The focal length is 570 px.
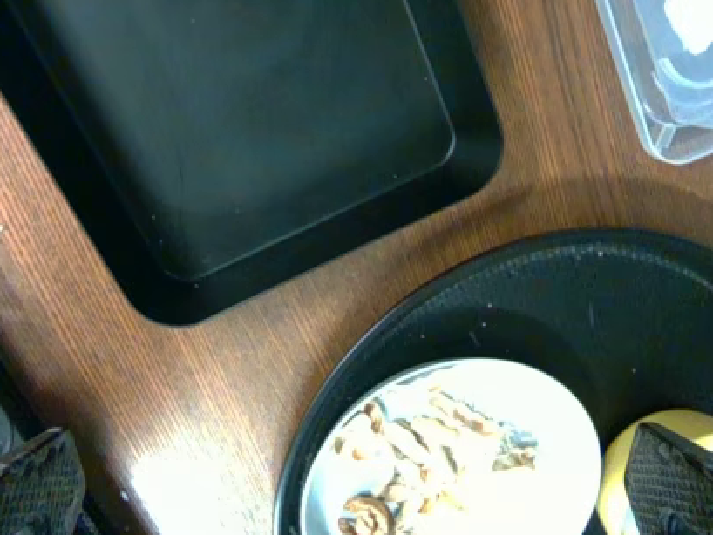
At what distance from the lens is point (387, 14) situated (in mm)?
277

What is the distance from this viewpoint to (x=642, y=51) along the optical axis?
0.973 ft

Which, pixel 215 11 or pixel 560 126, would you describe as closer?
pixel 215 11

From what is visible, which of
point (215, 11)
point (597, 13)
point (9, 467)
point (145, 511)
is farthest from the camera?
point (145, 511)

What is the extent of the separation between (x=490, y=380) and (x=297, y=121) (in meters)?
0.18

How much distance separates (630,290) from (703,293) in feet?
0.17

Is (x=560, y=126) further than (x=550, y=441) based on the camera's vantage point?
No

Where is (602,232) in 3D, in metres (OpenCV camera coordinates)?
(0.138, -0.020, 0.315)

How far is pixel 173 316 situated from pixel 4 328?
0.309 ft

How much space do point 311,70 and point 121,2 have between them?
0.09 meters

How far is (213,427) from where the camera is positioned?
323 millimetres

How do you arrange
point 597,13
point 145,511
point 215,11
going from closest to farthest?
point 215,11
point 597,13
point 145,511

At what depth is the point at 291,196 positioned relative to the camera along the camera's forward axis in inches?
11.56

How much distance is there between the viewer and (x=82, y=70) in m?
0.26

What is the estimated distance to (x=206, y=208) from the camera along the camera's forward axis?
0.944 ft

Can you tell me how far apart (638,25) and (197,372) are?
0.982ft

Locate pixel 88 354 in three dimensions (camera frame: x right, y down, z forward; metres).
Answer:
(-0.142, 0.046, 0.299)

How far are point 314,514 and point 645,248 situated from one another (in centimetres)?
24.9

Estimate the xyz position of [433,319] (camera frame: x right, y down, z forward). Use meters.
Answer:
(0.044, 0.030, 0.323)

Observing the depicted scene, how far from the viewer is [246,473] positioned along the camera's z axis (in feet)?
1.10

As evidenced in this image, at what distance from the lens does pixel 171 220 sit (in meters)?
0.29

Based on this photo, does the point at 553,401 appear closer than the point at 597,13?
No

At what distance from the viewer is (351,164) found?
294 millimetres
